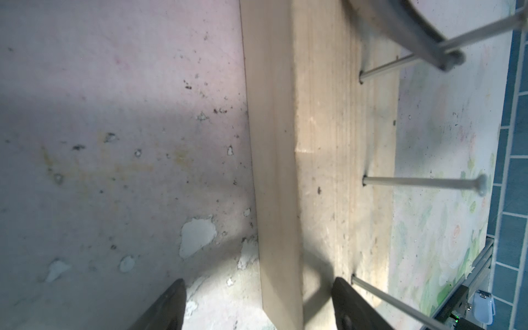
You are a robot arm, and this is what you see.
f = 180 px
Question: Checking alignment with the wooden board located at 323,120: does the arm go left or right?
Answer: To reach the wooden board located at 323,120, the hand has to go right.

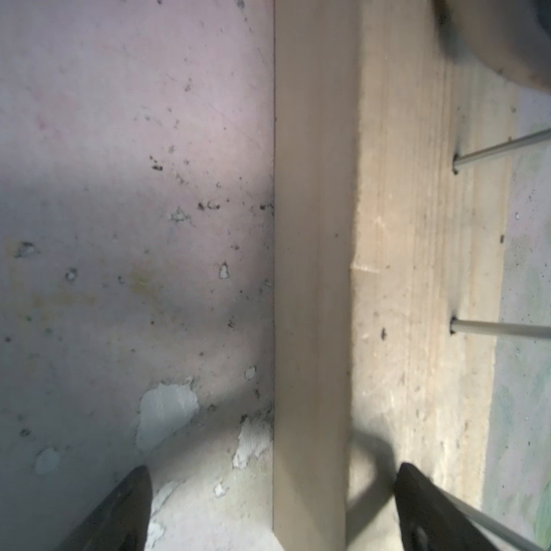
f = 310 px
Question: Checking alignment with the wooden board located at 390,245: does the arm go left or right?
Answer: To reach the wooden board located at 390,245, the hand has to go right.

